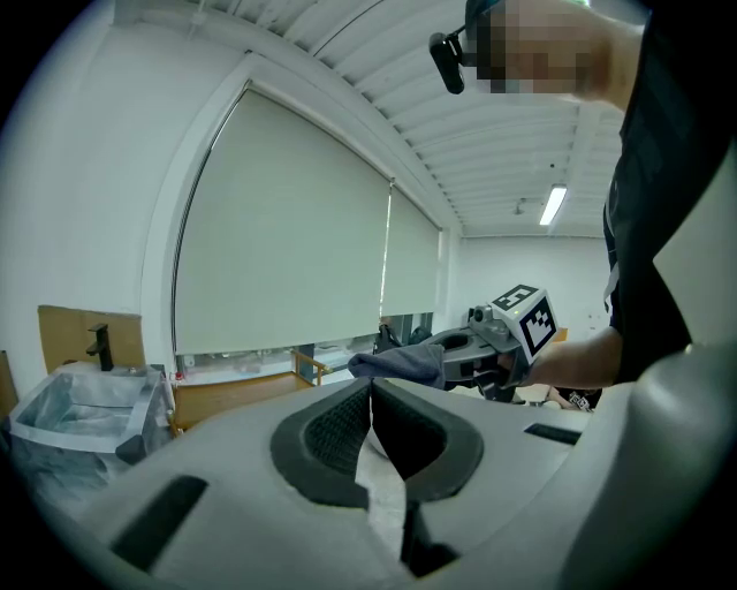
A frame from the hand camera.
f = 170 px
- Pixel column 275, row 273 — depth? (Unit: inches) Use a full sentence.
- Relative to the camera, pixel column 275, row 273 sits at a depth of 42.0 inches.
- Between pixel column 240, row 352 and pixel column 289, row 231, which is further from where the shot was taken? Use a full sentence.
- Depth comparison of pixel column 289, row 231 and pixel column 240, row 352: the farther is pixel column 289, row 231.
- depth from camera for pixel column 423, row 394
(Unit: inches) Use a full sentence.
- The distance from the camera to pixel column 423, row 394 is 3.0 inches.
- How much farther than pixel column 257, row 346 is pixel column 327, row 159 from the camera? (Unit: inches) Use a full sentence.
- The depth of pixel column 327, row 159 exceeds that of pixel column 257, row 346 by 15.2 inches.
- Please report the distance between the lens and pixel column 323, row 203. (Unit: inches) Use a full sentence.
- The estimated depth of pixel column 323, row 203 from the camera is 52.7 inches.
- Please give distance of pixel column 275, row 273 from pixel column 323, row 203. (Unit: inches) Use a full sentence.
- Taking depth into account, pixel column 275, row 273 and pixel column 323, row 203 are 28.0 inches apart.
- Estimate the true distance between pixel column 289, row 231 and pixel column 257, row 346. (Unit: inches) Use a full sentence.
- A string stretched from pixel column 289, row 231 to pixel column 257, row 346 would measure 31.6 inches.
